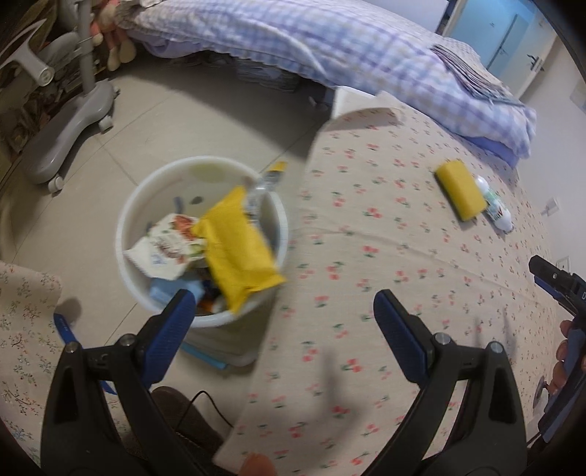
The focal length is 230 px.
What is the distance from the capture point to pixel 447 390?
39 millimetres

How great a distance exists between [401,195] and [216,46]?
2.371ft

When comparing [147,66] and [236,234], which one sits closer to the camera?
[236,234]

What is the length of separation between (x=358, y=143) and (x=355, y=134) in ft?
0.057

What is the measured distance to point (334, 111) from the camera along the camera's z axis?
0.315 meters

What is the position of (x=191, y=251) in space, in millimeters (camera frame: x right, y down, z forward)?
(-92, 21, 212)

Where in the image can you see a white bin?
(146, 193)

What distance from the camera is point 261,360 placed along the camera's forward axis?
18.1cm

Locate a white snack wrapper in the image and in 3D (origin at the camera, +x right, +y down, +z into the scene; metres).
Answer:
[167, 245], at (-0.124, 0.016, 0.217)

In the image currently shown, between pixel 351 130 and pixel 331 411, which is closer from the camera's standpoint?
pixel 331 411

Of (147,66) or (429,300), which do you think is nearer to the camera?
(429,300)

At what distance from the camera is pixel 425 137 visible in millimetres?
309

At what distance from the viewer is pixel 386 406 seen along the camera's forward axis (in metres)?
0.146

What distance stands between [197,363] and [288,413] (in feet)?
1.163

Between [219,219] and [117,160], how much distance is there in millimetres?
665

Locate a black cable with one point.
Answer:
(202, 391)

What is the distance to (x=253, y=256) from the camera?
19.3 cm

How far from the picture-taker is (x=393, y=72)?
1.138 feet

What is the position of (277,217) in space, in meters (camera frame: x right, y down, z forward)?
(-0.007, -0.014, 0.231)

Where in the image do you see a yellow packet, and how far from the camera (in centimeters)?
[240,249], 19.7 centimeters

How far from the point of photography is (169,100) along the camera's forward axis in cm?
72.9
